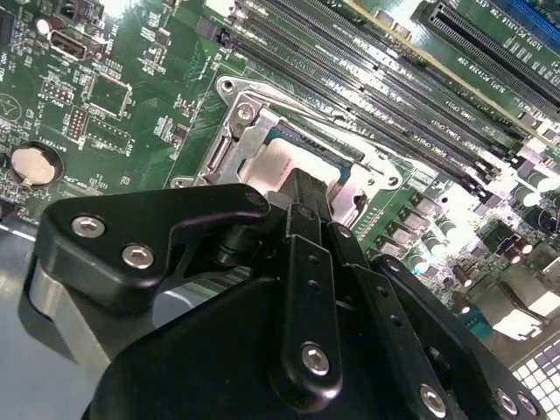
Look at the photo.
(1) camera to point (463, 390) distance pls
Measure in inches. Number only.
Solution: 3.5
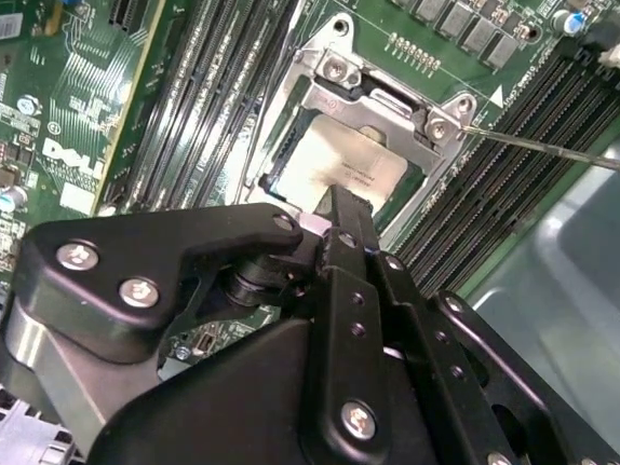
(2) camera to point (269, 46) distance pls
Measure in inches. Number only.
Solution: 6.2
